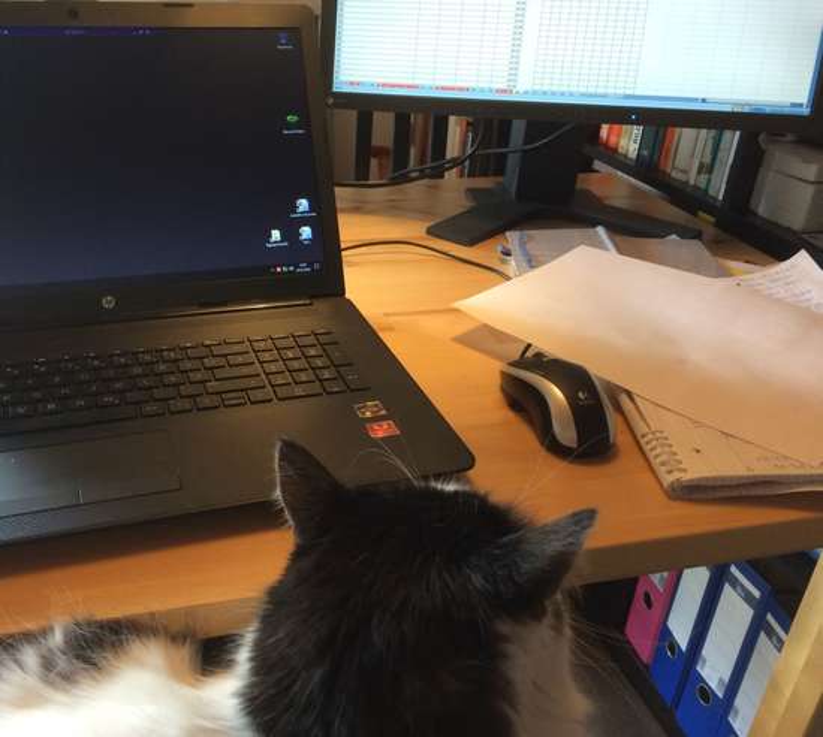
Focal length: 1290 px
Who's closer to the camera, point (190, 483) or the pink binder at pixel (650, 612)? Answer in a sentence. Pretty sure it's point (190, 483).
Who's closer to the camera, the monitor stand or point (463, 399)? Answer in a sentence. Pretty sure it's point (463, 399).
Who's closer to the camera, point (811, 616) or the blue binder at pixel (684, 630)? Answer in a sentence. Pretty sure it's point (811, 616).
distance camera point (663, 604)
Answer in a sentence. Its depth is about 1.84 meters.
